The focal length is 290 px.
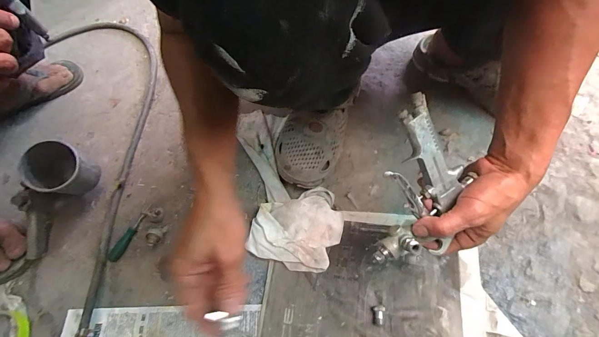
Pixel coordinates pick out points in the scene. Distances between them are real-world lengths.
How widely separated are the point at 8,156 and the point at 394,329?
873 millimetres

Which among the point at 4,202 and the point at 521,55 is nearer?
the point at 521,55

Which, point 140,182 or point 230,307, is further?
point 140,182

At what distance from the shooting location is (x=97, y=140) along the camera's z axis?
2.144 feet

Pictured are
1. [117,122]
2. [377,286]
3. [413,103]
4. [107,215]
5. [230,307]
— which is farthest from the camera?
[117,122]

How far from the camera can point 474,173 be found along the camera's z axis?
1.052ft

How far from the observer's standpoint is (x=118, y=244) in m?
0.51

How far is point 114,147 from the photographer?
0.63m

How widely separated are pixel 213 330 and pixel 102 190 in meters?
0.46

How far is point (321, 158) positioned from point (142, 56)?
55.5 cm

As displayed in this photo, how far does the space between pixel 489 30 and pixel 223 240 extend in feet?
1.35

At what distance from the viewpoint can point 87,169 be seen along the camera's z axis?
20.10 inches

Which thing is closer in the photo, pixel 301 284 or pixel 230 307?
pixel 230 307

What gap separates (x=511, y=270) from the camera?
422mm

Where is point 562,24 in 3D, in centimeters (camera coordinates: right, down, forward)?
(22.6, -12.4, 25.2)

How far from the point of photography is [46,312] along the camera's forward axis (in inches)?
19.44

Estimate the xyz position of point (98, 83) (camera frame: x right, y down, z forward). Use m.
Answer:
(-0.501, -0.212, 0.731)

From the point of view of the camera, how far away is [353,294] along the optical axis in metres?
0.43

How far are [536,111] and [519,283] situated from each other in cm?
26.8

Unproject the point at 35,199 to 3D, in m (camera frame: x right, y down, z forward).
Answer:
(-0.465, 0.054, 0.516)

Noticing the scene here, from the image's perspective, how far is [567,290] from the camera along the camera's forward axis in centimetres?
39.9

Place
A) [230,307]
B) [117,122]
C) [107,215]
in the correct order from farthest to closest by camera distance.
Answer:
[117,122], [107,215], [230,307]

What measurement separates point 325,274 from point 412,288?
12.8 centimetres
